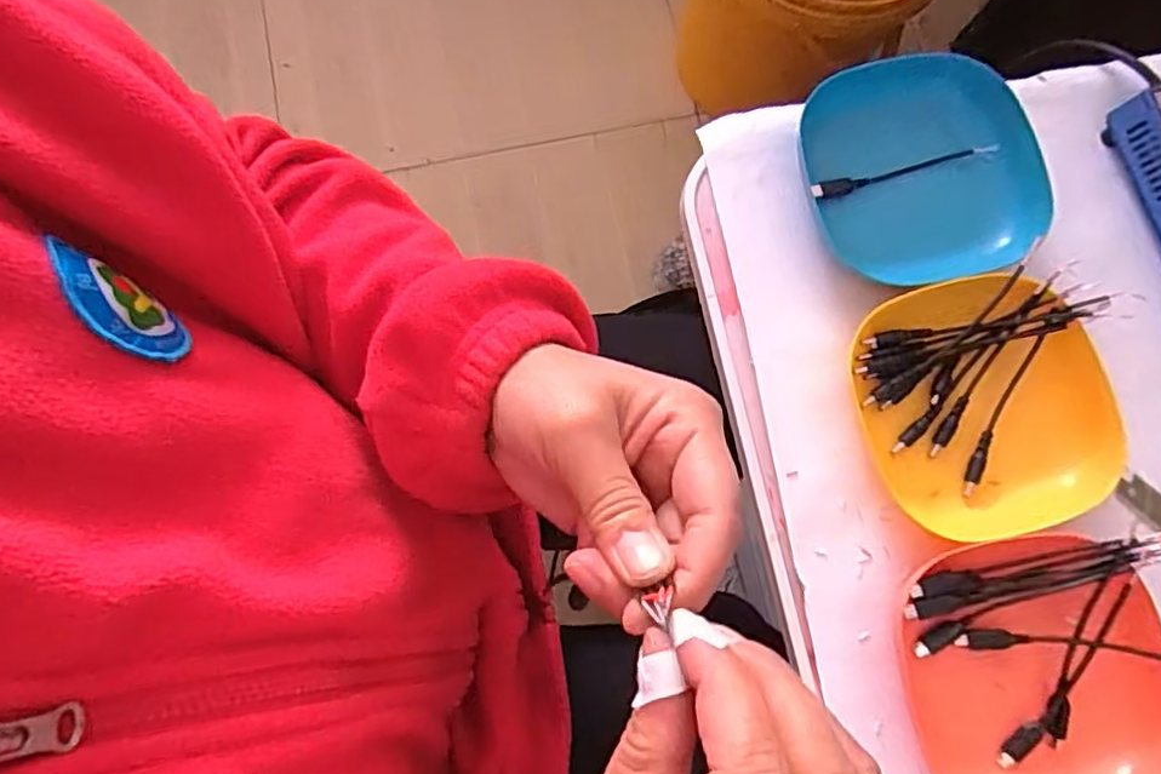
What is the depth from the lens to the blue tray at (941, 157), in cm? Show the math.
Edges: (803, 170), (1047, 170)
Physical size across the line of sight ≈ 14.9 cm
Size in the image = 1047 − 803 = 244 px
Focal length ≈ 710 px
Depth = focal length × physical size / size in the image = 710 × 14.9 / 244 = 43.4 cm
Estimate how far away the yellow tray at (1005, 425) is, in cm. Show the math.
Edges: (955, 280), (1026, 535)
Physical size across the line of sight ≈ 15.2 cm
Size in the image = √((1026 − 955)² + (535 − 280)²) = 265 px
Depth = focal length × physical size / size in the image = 710 × 15.2 / 265 = 40.7 cm
